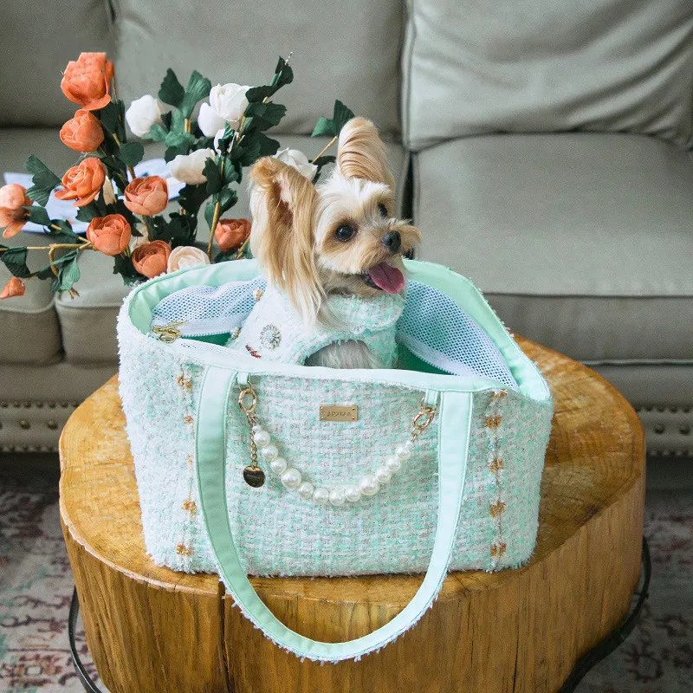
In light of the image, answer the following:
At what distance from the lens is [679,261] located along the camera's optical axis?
1.45 metres

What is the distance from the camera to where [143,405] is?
0.85m

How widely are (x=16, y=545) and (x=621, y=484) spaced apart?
44.2 inches

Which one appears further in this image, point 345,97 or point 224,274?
point 345,97

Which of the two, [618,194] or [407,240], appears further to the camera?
[618,194]

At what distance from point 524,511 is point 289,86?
143cm

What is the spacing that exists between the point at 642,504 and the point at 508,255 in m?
0.57

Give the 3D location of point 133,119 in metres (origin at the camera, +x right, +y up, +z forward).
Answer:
(-0.29, 0.31, 1.12)

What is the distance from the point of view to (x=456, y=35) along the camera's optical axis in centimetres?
196

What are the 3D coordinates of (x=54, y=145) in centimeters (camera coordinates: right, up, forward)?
(-71, 49, 199)

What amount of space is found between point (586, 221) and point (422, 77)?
670 millimetres

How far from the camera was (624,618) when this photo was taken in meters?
1.10

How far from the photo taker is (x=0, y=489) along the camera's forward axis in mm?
1708

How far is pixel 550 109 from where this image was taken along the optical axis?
1964 millimetres

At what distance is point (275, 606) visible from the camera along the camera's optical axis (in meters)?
0.86

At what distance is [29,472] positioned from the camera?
5.77 feet

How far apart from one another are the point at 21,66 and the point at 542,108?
4.27 ft

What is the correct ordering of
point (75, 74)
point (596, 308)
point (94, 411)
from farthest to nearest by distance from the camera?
point (596, 308) > point (94, 411) > point (75, 74)

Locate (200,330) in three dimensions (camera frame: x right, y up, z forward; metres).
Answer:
(-0.19, 0.02, 1.05)

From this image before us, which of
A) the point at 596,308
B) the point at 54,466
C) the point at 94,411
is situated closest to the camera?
the point at 94,411

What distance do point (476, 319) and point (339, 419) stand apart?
1.10 feet

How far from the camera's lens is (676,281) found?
142 cm
